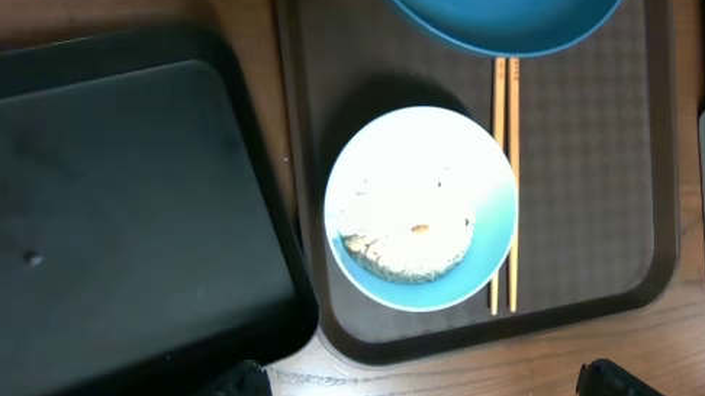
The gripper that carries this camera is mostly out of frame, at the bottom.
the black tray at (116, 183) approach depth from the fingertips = 17.7 cm
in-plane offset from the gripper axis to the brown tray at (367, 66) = 3.5 cm to the left / 2.6 cm up
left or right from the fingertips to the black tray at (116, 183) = Left
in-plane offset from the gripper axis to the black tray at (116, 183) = 17.3 cm to the left / 2.7 cm down
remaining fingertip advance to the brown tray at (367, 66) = 25.1 cm
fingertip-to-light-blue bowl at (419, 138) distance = 21.5 cm
